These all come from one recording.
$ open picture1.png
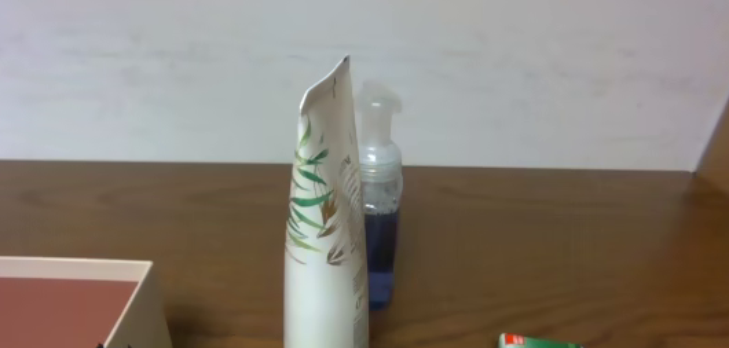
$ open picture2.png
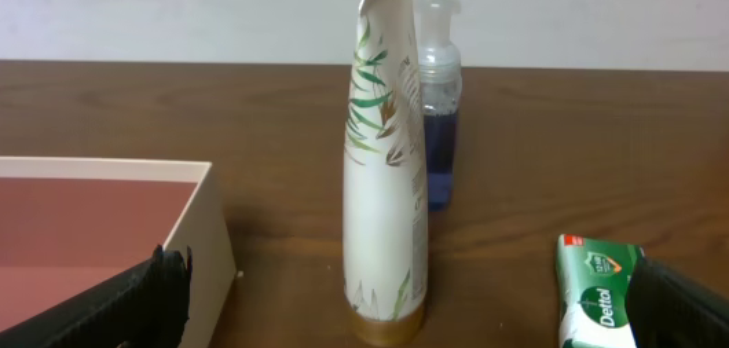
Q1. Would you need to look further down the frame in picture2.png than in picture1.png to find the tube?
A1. No.

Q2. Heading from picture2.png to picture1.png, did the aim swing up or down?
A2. Up.

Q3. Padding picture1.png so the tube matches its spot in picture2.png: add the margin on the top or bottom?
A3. Bottom.

